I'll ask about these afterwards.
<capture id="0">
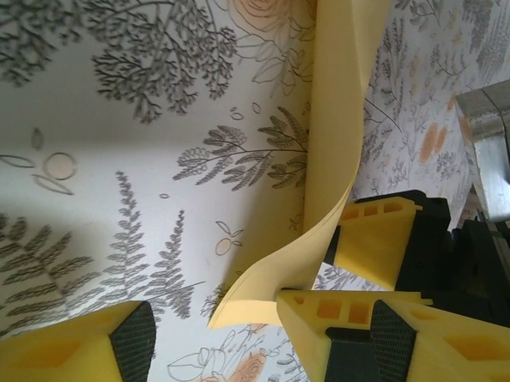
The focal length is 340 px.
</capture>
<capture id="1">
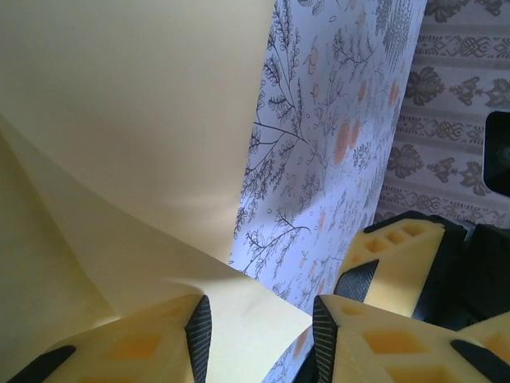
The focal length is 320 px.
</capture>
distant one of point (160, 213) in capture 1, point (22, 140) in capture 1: point (160, 213) in capture 1
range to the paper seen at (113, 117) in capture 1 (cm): 7.7
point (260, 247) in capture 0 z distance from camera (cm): 16.2
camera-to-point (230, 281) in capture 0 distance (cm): 15.3
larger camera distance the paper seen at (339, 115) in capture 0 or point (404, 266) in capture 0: point (404, 266) in capture 0
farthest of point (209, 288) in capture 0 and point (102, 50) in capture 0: point (209, 288) in capture 0
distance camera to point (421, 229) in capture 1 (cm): 16.0
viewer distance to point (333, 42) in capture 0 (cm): 13.3
